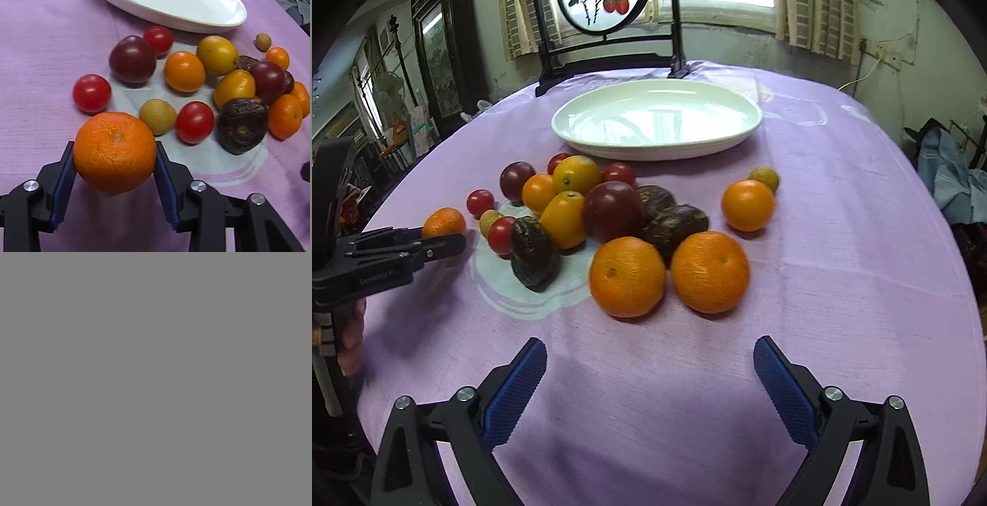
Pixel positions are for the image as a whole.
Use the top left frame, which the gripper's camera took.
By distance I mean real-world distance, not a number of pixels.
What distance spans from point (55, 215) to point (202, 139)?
11.5cm

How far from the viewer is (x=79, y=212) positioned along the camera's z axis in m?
0.114

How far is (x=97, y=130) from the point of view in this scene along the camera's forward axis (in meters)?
0.099

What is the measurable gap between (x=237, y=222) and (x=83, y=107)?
0.385 ft

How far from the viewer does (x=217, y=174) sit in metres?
0.151

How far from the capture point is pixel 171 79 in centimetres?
16.7

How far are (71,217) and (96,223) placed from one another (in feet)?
0.050

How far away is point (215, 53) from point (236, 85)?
0.033m

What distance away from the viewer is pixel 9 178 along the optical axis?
10.8 cm

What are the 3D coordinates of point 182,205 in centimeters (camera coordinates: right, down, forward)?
(1.2, 3.2, 7.9)

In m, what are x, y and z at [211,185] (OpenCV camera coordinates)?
(0.043, 0.044, 0.146)

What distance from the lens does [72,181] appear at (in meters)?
0.098

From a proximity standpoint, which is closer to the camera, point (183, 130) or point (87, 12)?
point (183, 130)

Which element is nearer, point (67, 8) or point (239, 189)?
point (239, 189)

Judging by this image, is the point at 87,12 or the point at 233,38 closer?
the point at 87,12

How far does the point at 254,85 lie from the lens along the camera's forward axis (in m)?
0.167

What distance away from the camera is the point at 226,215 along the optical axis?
75mm
